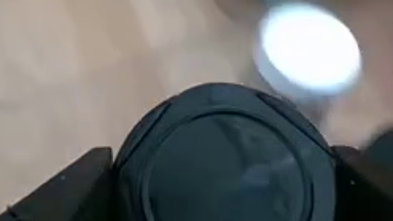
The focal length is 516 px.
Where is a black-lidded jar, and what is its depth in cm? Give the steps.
Position in the image: (223, 194)
Endpoints: (113, 201), (336, 201)
Apparent size = 336 - 113 = 223 px
Actual size: about 3.9 cm
Distance from the camera = focal length * actual size / apparent size = 516 * 3.9 / 223 = 9.0 cm
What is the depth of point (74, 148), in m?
0.310
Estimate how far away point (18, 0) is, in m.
0.359
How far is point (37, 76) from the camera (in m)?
0.331
